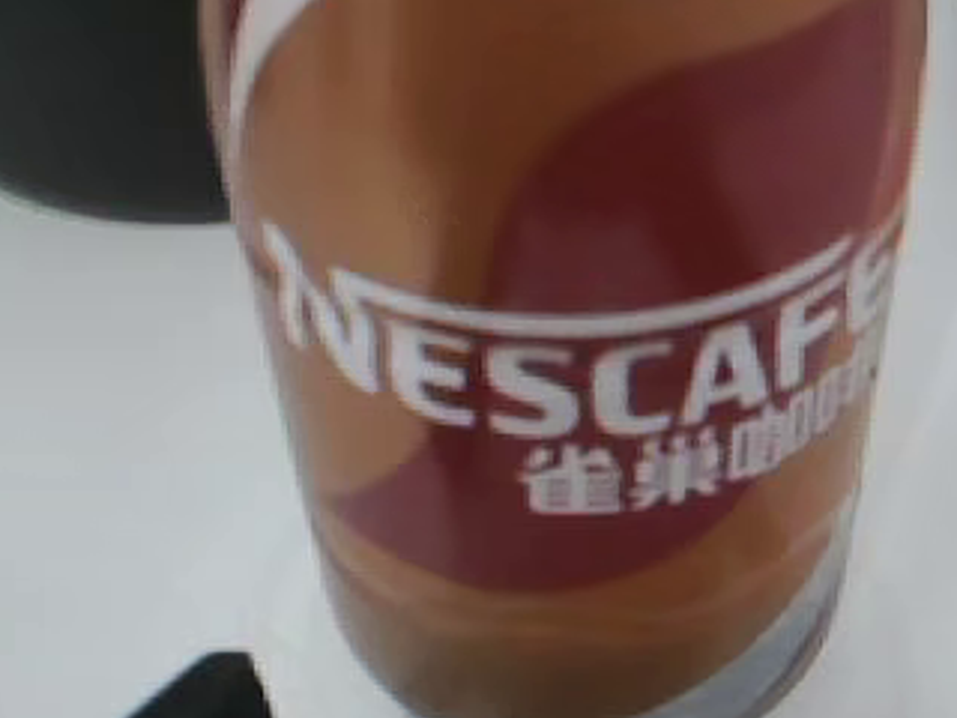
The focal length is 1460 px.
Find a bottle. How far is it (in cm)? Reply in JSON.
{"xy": [569, 61], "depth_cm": 8.9}
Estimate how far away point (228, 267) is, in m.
0.199
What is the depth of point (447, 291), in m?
0.099
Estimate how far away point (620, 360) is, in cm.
10.3
